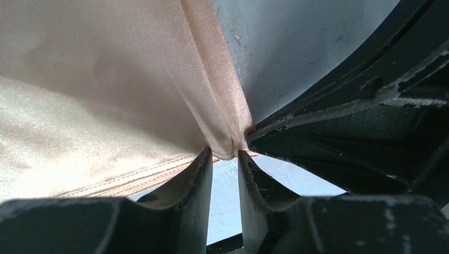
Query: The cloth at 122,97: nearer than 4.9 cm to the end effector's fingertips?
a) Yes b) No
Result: b
